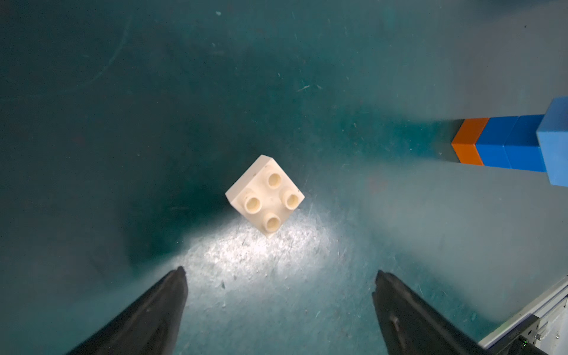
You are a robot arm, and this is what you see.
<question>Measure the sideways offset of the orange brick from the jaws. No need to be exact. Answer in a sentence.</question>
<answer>To be in line with the orange brick, the fingertips should slide 18 centimetres right.</answer>
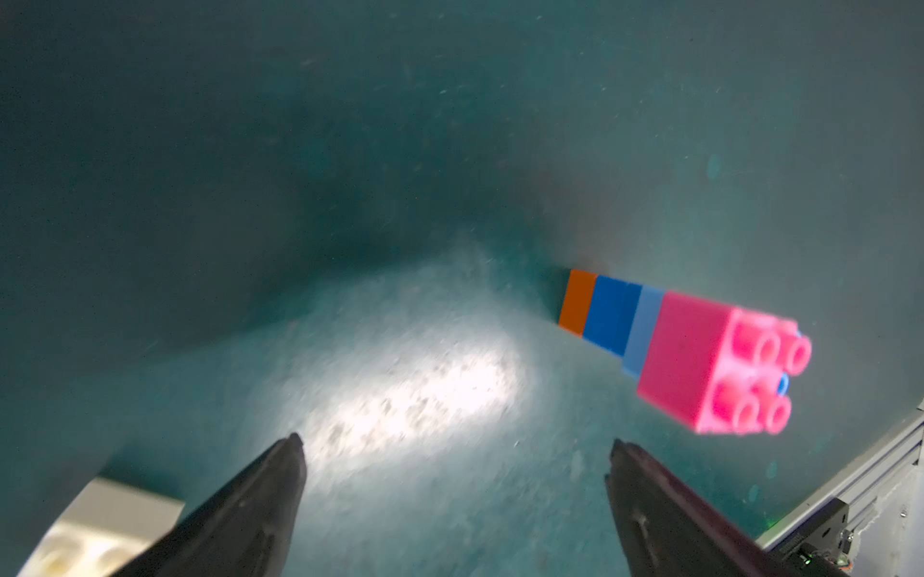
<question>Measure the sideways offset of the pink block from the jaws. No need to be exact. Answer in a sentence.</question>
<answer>To be in line with the pink block, the fingertips should slide 7 centimetres right.</answer>
